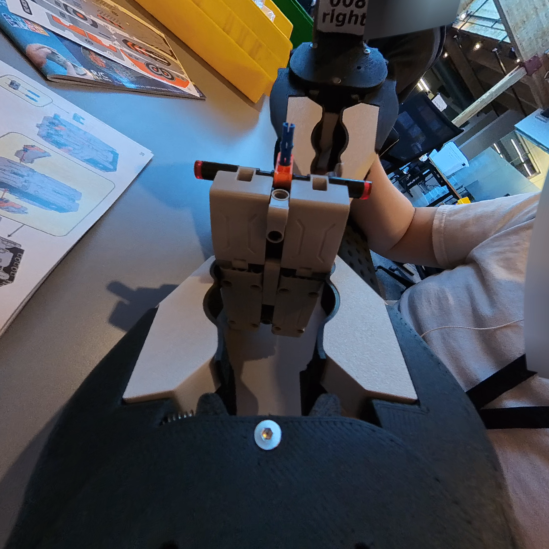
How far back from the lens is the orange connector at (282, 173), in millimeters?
100 mm from the camera.
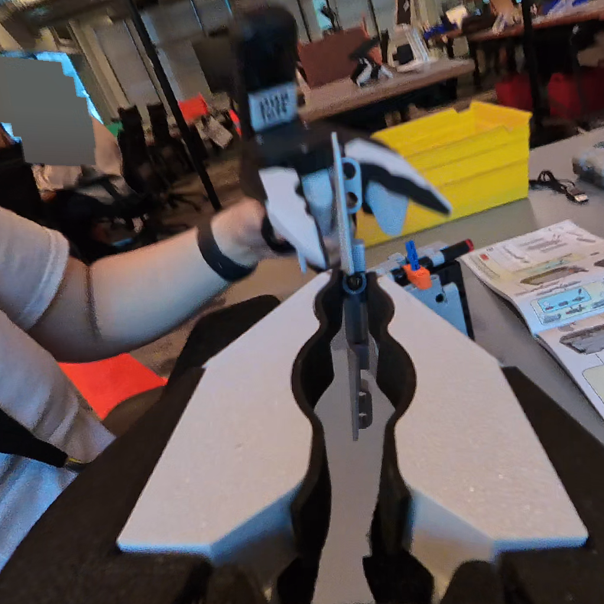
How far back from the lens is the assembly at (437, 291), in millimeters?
257 mm from the camera.
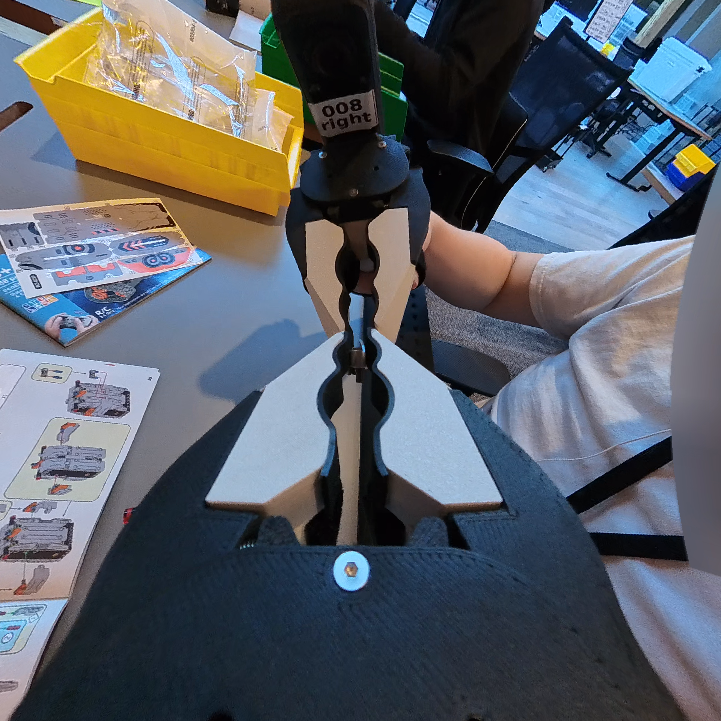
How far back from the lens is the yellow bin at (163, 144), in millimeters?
385 mm from the camera.
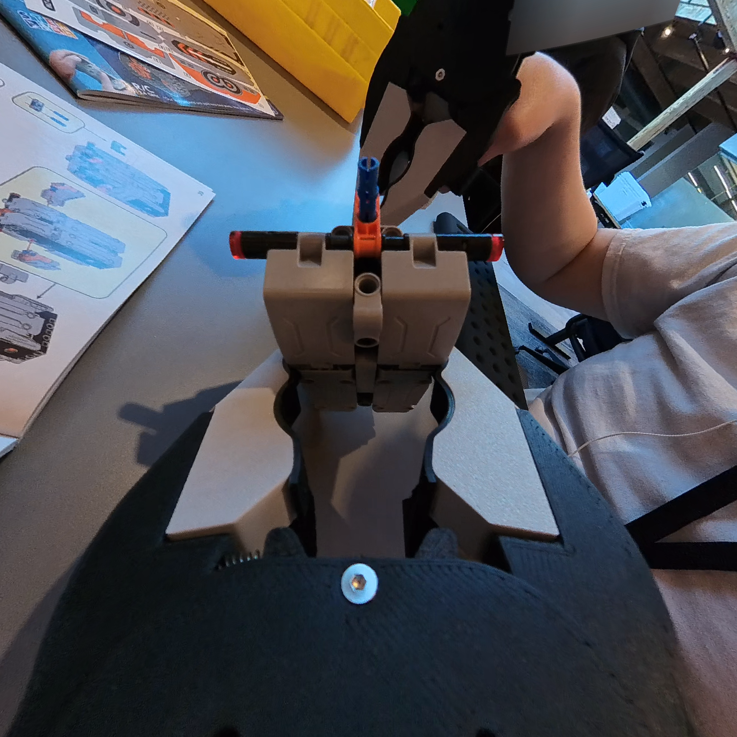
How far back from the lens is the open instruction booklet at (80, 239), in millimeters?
147 mm from the camera.
